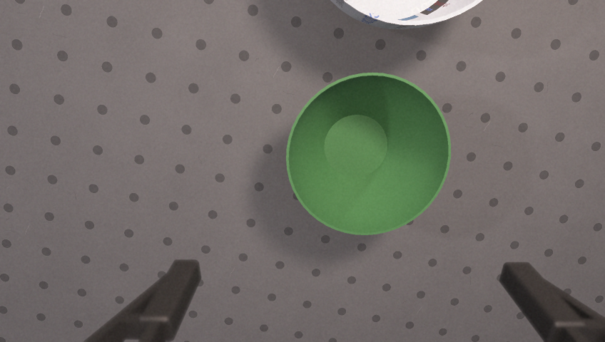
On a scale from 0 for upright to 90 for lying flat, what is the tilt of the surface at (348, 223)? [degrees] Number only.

20

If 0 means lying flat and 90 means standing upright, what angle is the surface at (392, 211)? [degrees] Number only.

65

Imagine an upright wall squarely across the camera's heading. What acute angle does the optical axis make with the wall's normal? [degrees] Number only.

77

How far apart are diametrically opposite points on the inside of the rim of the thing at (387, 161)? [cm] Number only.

14.5

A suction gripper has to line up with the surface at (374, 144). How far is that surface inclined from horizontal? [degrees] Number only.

0

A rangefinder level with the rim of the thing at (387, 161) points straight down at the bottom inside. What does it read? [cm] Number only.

6.6

